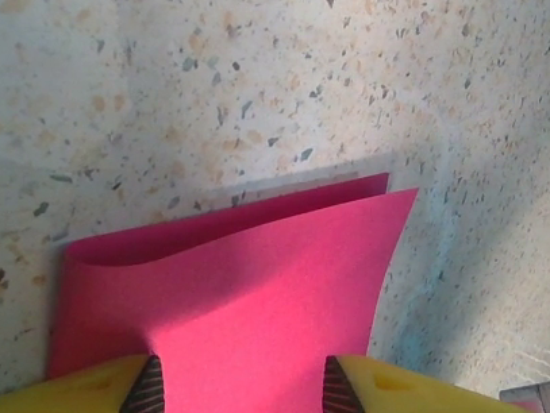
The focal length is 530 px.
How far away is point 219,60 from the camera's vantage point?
86 millimetres

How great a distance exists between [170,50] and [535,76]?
17.9 centimetres

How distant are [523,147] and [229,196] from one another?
0.556 ft

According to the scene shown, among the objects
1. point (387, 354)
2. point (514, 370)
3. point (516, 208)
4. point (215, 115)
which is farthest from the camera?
point (514, 370)

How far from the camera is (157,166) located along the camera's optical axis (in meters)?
0.083

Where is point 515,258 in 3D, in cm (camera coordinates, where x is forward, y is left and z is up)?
(26.1, -11.4, -2.5)

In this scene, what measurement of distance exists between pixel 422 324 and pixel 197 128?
0.135m

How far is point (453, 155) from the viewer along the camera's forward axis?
6.72 inches

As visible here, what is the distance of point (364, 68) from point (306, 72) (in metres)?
0.021

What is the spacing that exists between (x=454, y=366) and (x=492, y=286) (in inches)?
1.56

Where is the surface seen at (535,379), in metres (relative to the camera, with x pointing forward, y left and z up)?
(0.393, -0.185, -0.123)

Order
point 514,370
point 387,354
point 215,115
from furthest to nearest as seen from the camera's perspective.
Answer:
point 514,370, point 387,354, point 215,115

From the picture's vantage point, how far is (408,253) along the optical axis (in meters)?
0.166

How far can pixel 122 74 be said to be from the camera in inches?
2.88

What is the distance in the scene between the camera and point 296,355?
126 millimetres

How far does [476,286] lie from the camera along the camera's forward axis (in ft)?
0.746

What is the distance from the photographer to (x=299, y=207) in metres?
0.115

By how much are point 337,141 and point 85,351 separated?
0.069 meters

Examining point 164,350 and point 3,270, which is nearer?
point 3,270

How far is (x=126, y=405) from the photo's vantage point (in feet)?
0.233

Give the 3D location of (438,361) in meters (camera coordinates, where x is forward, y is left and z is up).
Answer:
(0.218, -0.065, -0.062)

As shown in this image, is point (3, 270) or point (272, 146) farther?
point (272, 146)

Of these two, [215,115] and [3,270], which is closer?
[3,270]
